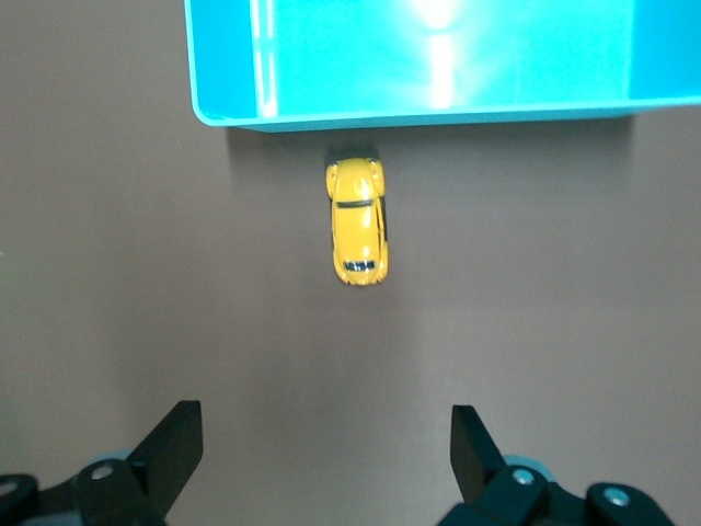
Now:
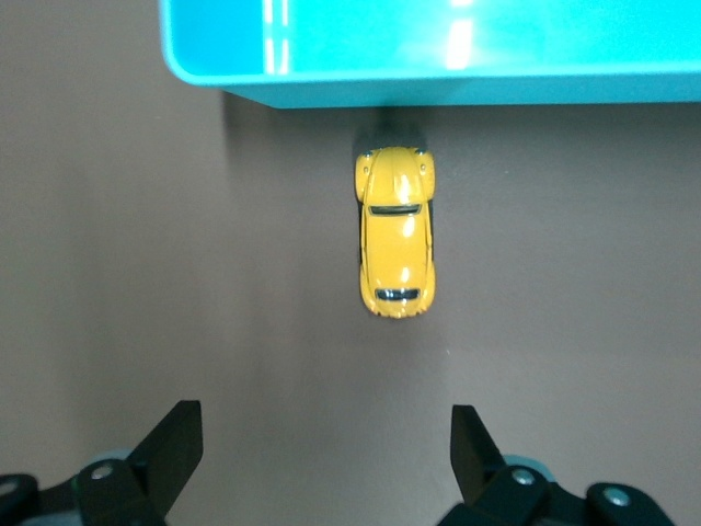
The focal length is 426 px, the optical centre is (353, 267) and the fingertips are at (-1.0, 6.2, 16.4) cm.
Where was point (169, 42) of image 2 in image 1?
[195, 97]
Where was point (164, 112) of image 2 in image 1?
[183, 138]
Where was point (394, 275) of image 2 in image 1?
[358, 252]
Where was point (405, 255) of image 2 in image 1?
[364, 237]
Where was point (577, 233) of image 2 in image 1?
[493, 217]
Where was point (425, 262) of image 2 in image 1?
[378, 241]
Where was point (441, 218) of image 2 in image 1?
[392, 209]
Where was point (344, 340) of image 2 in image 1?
[325, 304]
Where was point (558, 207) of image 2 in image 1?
[477, 198]
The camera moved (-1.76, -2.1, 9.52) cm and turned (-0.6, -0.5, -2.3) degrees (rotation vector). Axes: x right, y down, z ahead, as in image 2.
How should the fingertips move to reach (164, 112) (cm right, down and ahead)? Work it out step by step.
In image 1: (183, 138)
Lens distortion: small
With the camera's turn undone = (183, 138) rotated by (0.6, 0.5, 2.3) degrees = (192, 127)
Disparity in x = 192 - 164 = 28 px
Pixels from centre = 192 - 353 = -161 px
Depth = (focal length × move right - pixels from centre × move ahead) / disparity = (426 × (-1.76) - (-161) × 9.52) / 28 = (-749.76 - (-1532.72)) / 28 = 782.96 / 28 = 28.0 cm
Right of the camera ≈ -12.5 cm
Down from the camera ≈ -10.3 cm
Offset = (right, down, depth) - fingertips = (-12.5, -10.3, 28.0) - (-1.0, 6.2, 16.4) = (-11.5, -16.5, 11.6) cm
If I closed now, would that point be between the fingertips? no
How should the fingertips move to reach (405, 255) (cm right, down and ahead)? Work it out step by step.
In image 1: (364, 237)
Lens distortion: small
With the camera's turn undone = (364, 237) rotated by (0.6, 0.5, 2.3) degrees = (369, 233)
Disparity in x = 369 - 405 = -36 px
Pixels from centre = 369 - 353 = 16 px
Depth = (focal length × move right - pixels from centre × move ahead) / disparity = (426 × (-1.76) - 16 × 9.52) / (-36) = (-749.76 - 152.32) / (-36) = -902.08 / (-36) = 25.1 cm
Right of the camera = (x - centre x) × depth / focal length = (405 - 353) × 25.1 / 426 = 3.1 cm
Down from the camera = (y - centre y) × depth / focal length = (255 - 267) × 25.1 / 426 = -0.7 cm
Offset = (right, down, depth) - fingertips = (3.1, -0.7, 25.1) - (-1.0, 6.2, 16.4) = (4.1, -6.9, 8.7) cm
If I closed now, would that point be between the fingertips? no
